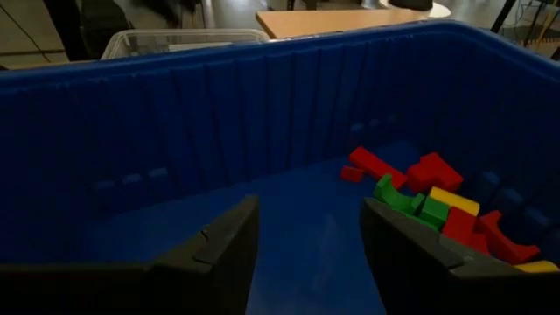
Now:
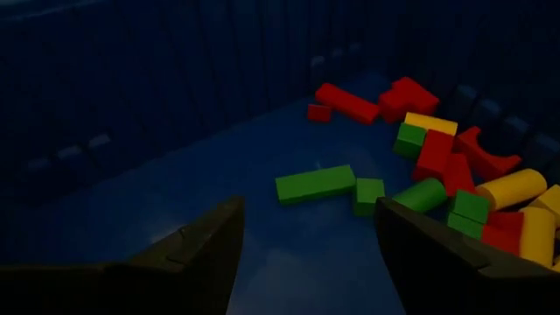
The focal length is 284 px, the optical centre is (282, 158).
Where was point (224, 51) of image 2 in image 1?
[280, 112]
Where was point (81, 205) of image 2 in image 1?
[129, 225]
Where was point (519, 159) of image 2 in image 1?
[537, 250]
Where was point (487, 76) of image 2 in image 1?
[511, 168]
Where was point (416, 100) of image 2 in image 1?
[442, 176]
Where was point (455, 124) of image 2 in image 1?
[477, 205]
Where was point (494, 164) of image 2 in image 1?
[514, 250]
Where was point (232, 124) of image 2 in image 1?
[271, 172]
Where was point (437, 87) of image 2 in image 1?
[463, 167]
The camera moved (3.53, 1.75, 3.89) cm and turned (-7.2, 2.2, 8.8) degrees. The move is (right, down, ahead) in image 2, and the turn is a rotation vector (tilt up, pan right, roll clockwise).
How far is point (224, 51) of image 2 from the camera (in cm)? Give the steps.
In image 1: (280, 112)
Lens distortion: small
With the camera's turn undone = (280, 112) rotated by (7.2, -2.2, -8.8) degrees = (259, 76)
Disparity in x = 259 − 224 = 35 px
Pixels from centre = 259 − 282 = -23 px
Depth = (focal length × move right − pixels from centre × move ahead) ÷ disparity = (284 × 3.53 − (-23) × 3.89) ÷ 35 = (1002.52 − (-89.47)) ÷ 35 = 1091.99 ÷ 35 = 31.2 cm
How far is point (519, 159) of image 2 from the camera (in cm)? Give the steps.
In image 1: (537, 250)
Lens distortion: small
With the camera's turn undone = (537, 250) rotated by (7.2, -2.2, -8.8) degrees = (520, 173)
Disparity in y = 173 − 159 = 14 px
Pixels from centre = 173 − 158 = 15 px
Depth = (focal length × move down − pixels from centre × move ahead) ÷ disparity = (284 × 1.75 − 15 × 3.89) ÷ 14 = (497 − 58.35) ÷ 14 = 438.65 ÷ 14 = 31.3 cm
